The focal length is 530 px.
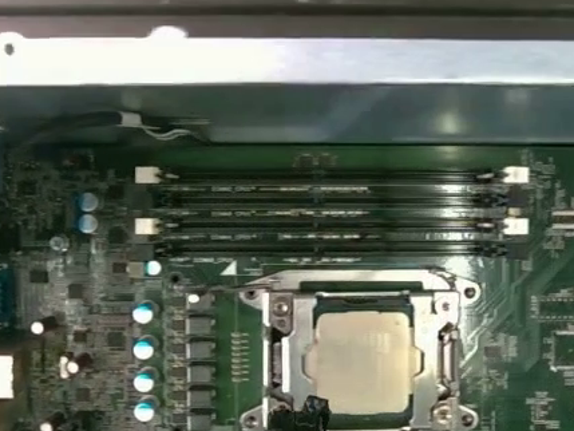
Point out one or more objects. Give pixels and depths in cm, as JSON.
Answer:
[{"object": "cpu", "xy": [368, 360], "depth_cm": 22.3}]

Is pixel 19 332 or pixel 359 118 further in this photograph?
pixel 19 332

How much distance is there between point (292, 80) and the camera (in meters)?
0.08

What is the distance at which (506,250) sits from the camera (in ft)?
0.71

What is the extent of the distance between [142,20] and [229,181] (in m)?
0.15

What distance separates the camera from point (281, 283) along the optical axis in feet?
0.74

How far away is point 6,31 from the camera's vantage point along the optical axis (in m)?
0.07

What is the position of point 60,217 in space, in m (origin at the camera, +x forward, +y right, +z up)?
(0.223, -0.097, -0.001)

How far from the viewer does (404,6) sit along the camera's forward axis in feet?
0.26

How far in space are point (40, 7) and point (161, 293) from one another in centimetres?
16.5

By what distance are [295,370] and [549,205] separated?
132 mm

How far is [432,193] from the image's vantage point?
230mm

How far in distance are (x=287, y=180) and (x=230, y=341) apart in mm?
74

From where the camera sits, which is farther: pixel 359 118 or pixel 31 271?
pixel 31 271

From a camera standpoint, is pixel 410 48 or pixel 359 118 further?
pixel 359 118

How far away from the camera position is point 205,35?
3.04 inches

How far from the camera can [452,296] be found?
0.23 m

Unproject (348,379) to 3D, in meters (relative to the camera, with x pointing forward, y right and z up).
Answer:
(0.223, 0.026, -0.069)
